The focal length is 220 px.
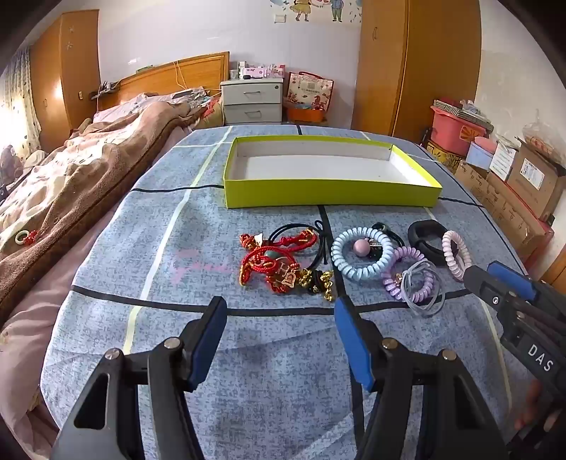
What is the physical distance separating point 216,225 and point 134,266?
0.090 metres

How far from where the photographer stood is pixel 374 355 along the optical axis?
68 millimetres

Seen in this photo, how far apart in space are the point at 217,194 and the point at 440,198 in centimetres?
32.5

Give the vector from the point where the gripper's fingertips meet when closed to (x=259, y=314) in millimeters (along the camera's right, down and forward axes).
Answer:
(-13, 13, 11)

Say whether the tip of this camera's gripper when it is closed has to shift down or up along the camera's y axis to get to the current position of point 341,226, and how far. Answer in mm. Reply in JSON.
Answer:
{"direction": "up", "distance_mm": 52}

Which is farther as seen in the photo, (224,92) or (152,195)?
(224,92)

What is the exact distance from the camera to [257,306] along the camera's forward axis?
0.482ft

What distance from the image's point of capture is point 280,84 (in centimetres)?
107.8

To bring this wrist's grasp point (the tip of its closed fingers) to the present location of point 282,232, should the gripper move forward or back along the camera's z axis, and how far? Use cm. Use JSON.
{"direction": "forward", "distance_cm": 6.3}

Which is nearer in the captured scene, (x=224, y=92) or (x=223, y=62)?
(x=224, y=92)

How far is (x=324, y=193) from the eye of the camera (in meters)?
0.219

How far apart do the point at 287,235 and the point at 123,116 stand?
1827 millimetres

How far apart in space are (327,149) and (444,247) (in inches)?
9.38

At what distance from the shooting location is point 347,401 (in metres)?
0.100

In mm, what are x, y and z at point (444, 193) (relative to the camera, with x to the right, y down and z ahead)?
(271, -82, 276)

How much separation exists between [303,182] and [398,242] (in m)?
0.111

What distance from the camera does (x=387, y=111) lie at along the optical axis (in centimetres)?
94.3

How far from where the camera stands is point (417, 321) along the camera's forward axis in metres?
0.134

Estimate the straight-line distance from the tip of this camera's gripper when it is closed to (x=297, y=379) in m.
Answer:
0.051

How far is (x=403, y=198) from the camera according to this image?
230 millimetres

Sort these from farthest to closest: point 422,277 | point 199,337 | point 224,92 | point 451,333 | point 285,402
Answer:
point 224,92
point 422,277
point 451,333
point 285,402
point 199,337

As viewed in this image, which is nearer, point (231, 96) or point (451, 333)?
point (451, 333)

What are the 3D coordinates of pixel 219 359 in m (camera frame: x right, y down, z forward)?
(-0.037, 0.071, 0.117)

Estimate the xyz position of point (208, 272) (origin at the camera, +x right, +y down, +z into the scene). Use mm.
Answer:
(-57, 23, 167)

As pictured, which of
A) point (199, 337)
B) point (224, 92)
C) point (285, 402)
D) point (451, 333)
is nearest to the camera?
point (199, 337)

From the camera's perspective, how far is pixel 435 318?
134 millimetres

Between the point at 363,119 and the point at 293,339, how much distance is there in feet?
5.416
